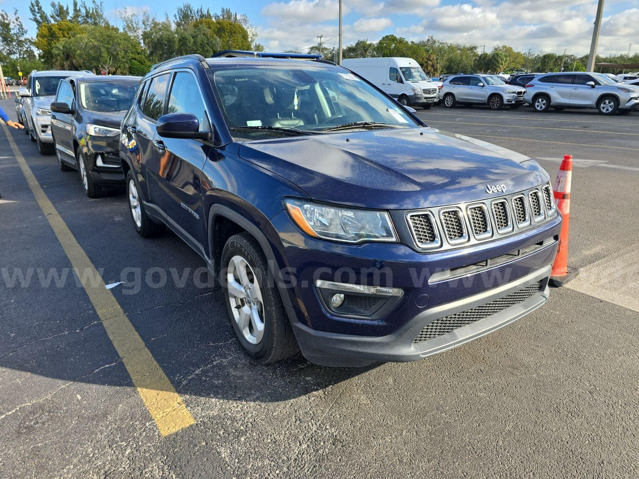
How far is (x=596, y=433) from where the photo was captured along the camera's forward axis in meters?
2.33

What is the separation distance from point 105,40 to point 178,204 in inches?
2426

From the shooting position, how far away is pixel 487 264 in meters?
2.36

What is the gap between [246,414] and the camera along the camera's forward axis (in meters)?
2.50

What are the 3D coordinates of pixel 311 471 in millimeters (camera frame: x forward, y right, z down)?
(2143, -37, 1041)

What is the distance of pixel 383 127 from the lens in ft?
11.5

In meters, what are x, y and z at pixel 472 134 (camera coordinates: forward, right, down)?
(14.09, 4.50, -3.09)

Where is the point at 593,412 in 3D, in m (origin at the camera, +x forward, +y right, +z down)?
(2.47, 1.42, 0.90)

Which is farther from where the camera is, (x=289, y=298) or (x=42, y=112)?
(x=42, y=112)

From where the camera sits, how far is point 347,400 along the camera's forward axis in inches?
103

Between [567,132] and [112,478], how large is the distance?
15245mm

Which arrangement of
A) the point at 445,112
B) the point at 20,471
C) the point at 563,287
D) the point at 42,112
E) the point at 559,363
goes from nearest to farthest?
the point at 20,471, the point at 559,363, the point at 563,287, the point at 42,112, the point at 445,112

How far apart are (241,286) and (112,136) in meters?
4.77

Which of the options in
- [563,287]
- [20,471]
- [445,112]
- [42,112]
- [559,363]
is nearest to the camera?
[20,471]

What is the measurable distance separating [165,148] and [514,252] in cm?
270

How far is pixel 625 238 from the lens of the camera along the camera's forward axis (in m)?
5.02

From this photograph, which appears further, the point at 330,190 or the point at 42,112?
the point at 42,112

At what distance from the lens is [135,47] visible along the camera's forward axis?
192 feet

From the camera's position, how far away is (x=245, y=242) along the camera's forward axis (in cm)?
265

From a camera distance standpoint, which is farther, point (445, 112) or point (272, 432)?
point (445, 112)

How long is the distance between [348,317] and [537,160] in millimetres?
8755

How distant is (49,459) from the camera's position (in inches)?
87.3

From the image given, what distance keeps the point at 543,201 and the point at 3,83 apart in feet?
193
